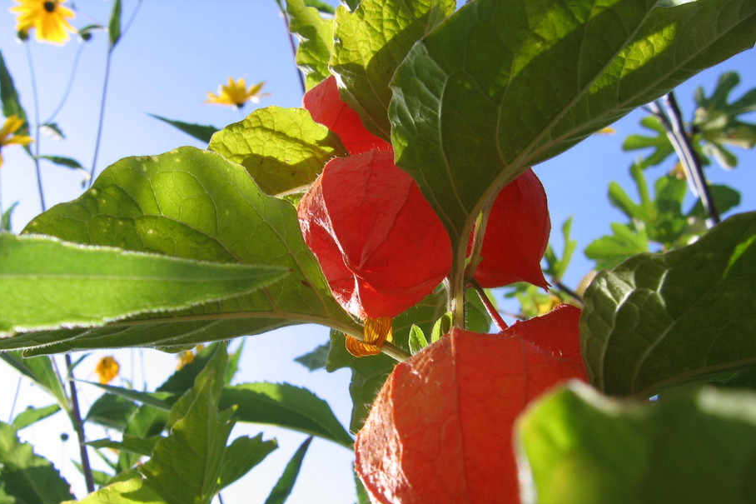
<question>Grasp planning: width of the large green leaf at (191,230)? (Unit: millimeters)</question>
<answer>52</answer>
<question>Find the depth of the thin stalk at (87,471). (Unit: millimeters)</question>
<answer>606</answer>
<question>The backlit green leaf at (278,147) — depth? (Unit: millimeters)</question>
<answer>302</answer>
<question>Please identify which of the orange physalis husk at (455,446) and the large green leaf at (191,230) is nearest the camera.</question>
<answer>orange physalis husk</answer>
